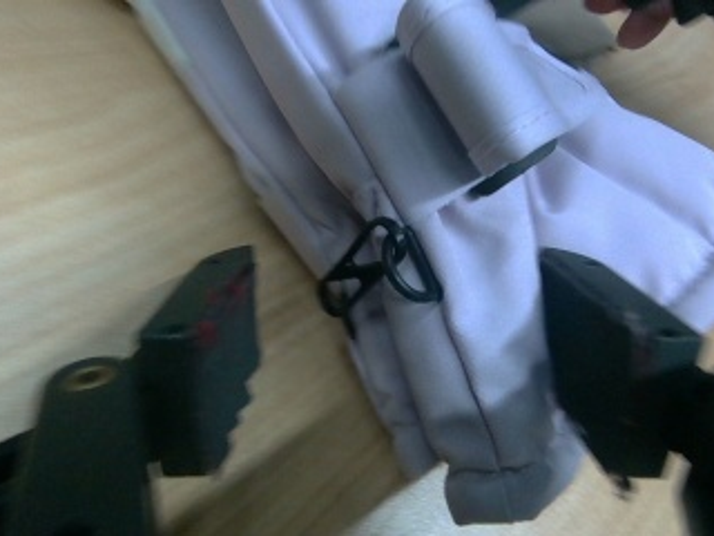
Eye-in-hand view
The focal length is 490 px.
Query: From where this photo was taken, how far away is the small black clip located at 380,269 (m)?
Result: 0.087 m
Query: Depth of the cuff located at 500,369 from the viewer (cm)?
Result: 8.7 cm
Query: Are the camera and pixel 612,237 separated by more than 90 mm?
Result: Yes
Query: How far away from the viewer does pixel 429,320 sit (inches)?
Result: 3.4 in
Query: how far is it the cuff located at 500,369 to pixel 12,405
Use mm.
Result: 89 mm
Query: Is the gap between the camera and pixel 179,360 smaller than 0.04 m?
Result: No
